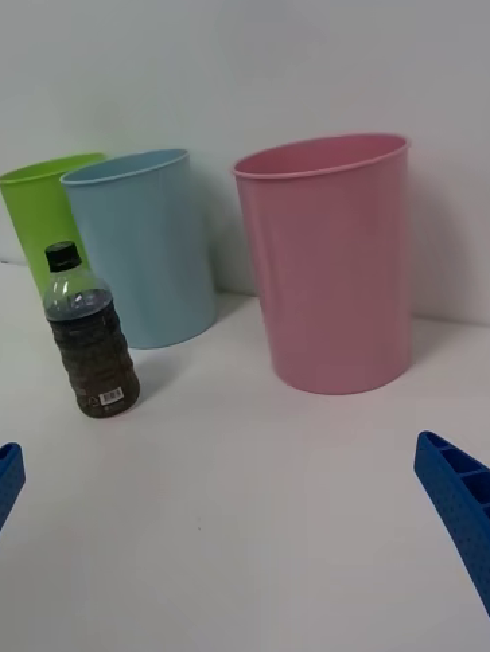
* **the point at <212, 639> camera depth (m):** 0.326
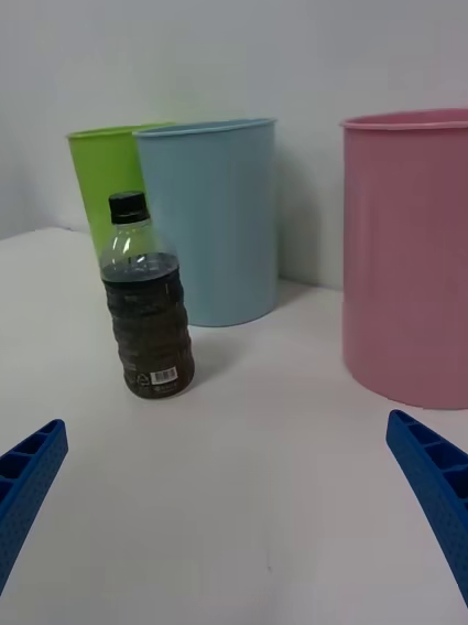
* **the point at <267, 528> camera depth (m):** 0.273
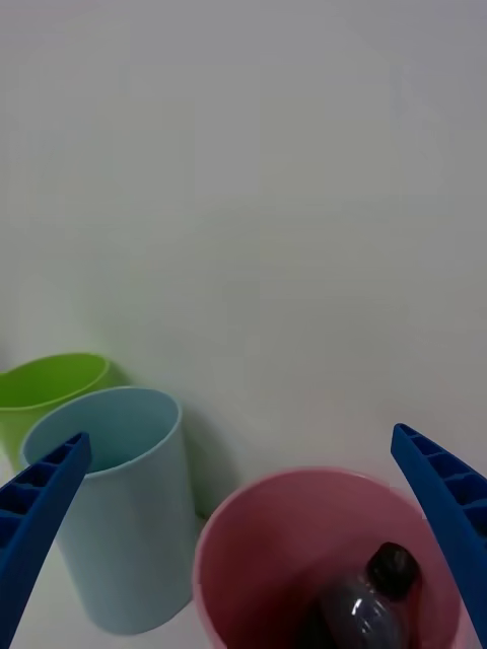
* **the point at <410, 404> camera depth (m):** 0.297
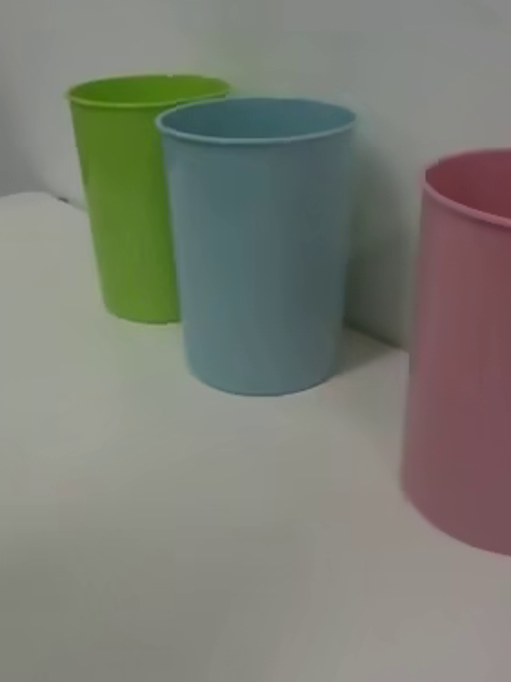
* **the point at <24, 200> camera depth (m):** 1.133
